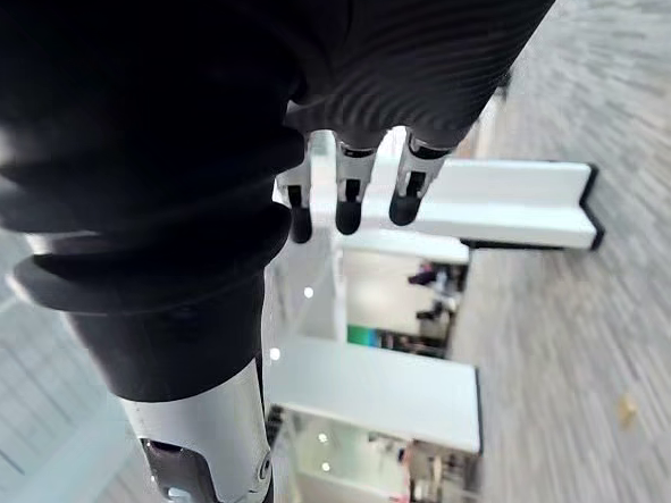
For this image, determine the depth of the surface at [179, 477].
8.0 cm.
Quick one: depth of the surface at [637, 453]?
90.2 cm.
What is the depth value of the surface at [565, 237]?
126.3 cm.
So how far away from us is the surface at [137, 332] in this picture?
5.9 cm.
